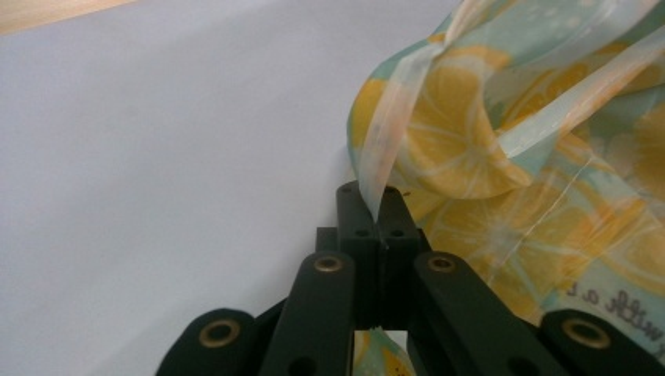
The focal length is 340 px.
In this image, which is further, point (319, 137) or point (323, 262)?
point (319, 137)

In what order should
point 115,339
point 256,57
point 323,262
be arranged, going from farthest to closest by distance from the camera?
1. point 256,57
2. point 115,339
3. point 323,262

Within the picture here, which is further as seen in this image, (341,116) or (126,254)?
(341,116)

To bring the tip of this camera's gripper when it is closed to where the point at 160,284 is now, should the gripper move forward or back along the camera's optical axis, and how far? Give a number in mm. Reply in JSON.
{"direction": "forward", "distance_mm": 37}

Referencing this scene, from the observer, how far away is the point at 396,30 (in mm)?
276

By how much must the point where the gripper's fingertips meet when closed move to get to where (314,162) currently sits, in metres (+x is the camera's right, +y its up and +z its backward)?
(-0.021, 0.022, -0.089)

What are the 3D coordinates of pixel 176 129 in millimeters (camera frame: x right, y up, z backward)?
(-81, 31, -178)

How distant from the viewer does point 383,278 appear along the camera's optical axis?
79 millimetres

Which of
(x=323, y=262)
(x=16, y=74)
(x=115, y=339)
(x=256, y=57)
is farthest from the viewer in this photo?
(x=256, y=57)

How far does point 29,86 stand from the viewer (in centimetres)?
15.9

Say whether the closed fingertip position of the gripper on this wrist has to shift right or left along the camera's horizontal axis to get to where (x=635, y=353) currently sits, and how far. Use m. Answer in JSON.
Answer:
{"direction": "right", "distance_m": 0.035}

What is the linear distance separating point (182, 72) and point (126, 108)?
0.038 m

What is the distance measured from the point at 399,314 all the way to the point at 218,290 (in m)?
0.104

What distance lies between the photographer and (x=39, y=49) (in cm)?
16.7

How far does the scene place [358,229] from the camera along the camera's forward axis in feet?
0.277

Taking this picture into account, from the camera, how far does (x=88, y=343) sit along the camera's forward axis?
13.2 cm

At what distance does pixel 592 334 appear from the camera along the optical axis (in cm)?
5.4

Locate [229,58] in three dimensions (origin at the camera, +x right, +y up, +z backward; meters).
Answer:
(-0.062, 0.079, -0.206)

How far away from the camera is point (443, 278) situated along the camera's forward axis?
0.067 metres

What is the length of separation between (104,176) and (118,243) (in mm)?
33

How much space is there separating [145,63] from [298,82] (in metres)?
0.088

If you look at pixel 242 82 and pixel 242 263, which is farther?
pixel 242 82

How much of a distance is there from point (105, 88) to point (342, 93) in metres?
0.136

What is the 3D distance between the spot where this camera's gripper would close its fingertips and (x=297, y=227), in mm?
77

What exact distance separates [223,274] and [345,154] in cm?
10.1

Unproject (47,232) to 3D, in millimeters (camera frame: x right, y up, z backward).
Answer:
(-118, -19, -141)

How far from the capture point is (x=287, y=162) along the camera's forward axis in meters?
0.195
